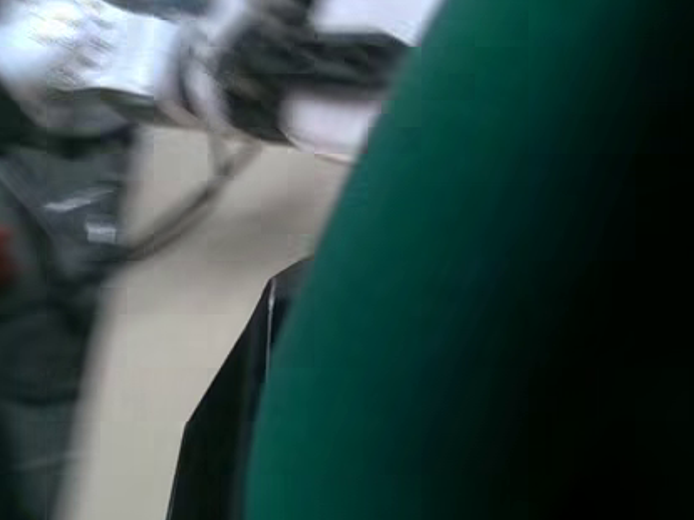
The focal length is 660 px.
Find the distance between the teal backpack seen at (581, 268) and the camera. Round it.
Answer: 6 centimetres
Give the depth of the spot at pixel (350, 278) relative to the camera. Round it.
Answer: 6 centimetres
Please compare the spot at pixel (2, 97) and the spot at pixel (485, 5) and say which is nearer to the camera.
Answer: The spot at pixel (485, 5)
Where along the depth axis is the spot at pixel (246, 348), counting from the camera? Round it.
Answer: 8 centimetres
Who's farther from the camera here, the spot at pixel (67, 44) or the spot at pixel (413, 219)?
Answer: The spot at pixel (67, 44)
